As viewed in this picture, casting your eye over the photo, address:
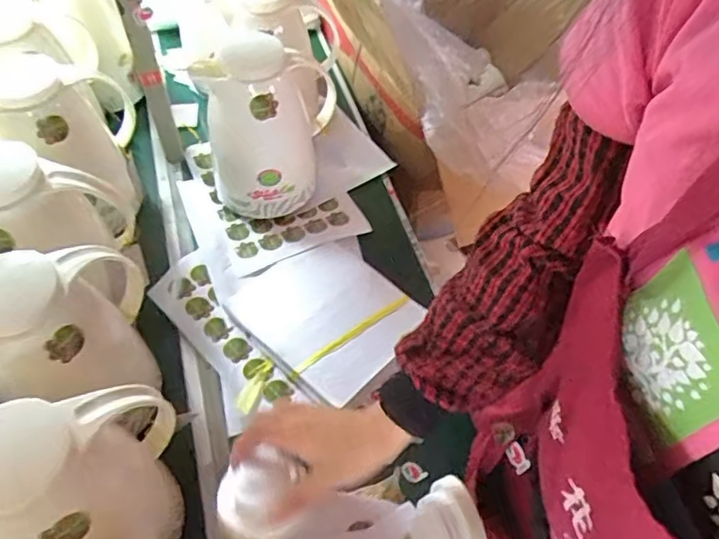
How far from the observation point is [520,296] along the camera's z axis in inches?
17.69

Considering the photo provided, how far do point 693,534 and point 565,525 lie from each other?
113 mm

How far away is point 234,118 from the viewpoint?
0.79 metres

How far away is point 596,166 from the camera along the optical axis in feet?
1.16

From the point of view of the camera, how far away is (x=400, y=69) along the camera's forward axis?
0.98 metres

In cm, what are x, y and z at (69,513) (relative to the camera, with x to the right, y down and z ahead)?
(-23.0, 19.3, 45.9)

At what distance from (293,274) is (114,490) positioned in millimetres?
396

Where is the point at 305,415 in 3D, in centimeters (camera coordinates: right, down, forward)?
(-4.9, 13.3, 52.9)

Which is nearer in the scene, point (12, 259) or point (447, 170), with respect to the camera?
point (12, 259)

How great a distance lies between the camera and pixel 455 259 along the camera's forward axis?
127.4cm

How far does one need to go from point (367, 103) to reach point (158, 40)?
498 millimetres

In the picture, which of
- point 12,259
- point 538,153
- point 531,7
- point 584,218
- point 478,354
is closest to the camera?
point 584,218

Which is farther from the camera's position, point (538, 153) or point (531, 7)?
point (531, 7)

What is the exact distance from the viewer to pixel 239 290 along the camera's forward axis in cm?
83.9

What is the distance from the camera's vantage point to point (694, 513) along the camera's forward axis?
0.747 ft

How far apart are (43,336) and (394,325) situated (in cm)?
42.3

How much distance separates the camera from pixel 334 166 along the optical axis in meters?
0.96

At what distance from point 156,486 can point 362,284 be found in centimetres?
36.7

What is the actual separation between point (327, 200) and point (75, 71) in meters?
0.41

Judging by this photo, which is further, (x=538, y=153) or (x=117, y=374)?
(x=538, y=153)

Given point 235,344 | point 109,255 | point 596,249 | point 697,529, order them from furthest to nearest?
1. point 235,344
2. point 109,255
3. point 596,249
4. point 697,529

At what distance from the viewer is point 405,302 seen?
2.646ft

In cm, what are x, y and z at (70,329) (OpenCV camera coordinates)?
(-28.1, 5.8, 56.2)
